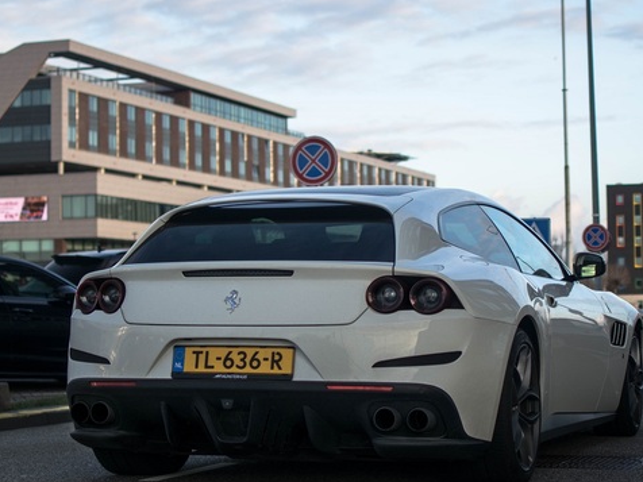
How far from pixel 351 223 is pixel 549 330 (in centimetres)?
134

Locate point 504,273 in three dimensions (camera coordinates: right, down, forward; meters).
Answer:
(0.88, 0.16, 6.04)

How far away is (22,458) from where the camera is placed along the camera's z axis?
744cm

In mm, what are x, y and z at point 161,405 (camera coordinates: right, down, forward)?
(-701, 722, 5539)

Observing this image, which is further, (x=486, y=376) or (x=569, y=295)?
(x=569, y=295)

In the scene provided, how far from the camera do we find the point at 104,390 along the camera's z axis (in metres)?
5.72

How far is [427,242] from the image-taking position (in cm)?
573

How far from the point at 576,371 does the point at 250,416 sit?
2385 mm

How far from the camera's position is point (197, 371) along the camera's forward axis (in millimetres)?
5505

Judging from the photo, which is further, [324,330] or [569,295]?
[569,295]

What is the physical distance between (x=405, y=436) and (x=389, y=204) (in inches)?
44.5

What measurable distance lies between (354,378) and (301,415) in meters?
0.28

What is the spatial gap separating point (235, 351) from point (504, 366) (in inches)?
47.6

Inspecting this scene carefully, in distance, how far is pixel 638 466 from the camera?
6721 mm

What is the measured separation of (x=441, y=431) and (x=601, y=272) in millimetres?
2979

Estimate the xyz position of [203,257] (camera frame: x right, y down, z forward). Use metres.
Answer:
(-0.54, 0.07, 5.82)

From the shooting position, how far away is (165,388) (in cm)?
552

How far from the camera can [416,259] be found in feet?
18.2

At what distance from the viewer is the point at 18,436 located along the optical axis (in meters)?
9.12

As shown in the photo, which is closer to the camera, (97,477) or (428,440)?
(428,440)

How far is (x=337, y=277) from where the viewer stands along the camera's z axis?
5460 mm
